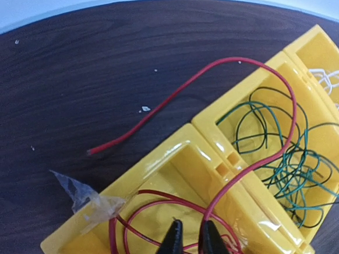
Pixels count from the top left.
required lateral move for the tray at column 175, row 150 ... Left
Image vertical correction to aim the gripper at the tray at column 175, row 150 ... Up
